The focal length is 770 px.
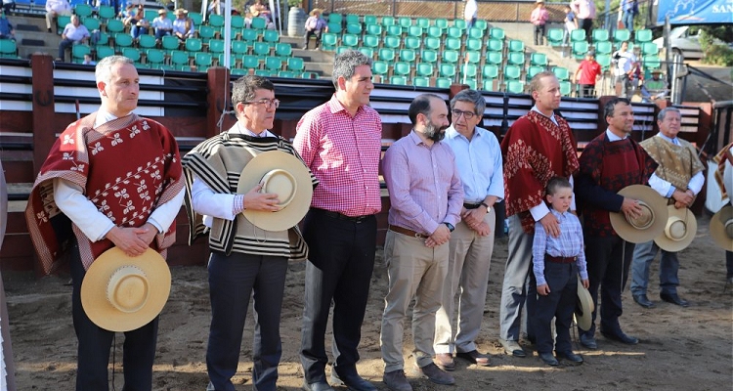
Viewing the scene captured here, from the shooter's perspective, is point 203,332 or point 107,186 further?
point 203,332

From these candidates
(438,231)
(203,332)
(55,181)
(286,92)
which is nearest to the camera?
(55,181)

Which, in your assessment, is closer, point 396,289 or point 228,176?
point 228,176

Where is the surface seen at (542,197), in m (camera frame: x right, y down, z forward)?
(1.20, 0.02, 5.23)

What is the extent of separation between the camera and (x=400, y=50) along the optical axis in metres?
18.5

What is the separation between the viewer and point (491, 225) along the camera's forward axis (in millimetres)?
5141

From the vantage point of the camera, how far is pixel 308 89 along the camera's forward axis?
298 inches

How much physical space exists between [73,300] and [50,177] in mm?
576

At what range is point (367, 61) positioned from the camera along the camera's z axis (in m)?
4.35

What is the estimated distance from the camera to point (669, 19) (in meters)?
18.4

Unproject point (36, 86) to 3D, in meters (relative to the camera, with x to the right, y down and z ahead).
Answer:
(-2.62, -0.87, 6.11)

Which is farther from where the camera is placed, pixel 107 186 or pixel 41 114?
pixel 41 114

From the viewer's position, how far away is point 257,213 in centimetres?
379

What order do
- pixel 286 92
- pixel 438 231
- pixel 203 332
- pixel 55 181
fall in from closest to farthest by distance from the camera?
pixel 55 181
pixel 438 231
pixel 203 332
pixel 286 92

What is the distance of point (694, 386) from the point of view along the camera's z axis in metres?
4.92

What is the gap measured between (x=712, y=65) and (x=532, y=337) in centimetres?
1954

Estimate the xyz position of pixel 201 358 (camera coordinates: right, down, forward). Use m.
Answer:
(-1.05, 1.04, 4.89)

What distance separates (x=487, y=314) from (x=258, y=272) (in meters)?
3.07

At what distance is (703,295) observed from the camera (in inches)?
303

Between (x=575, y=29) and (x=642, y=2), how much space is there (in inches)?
95.9

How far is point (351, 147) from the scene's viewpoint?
427cm

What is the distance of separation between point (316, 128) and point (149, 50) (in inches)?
429

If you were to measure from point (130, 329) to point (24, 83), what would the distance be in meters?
3.48
